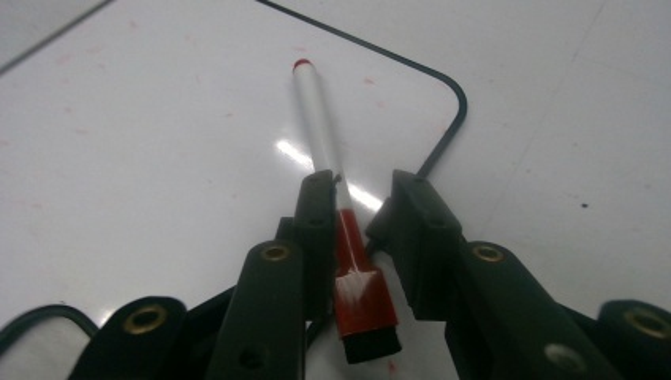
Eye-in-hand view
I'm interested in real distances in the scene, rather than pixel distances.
pixel (621,149)–pixel (314,116) distance:
12.3cm
pixel (19,353) camera depth:
11.2cm
distance camera to pixel (314,116):
14.5cm
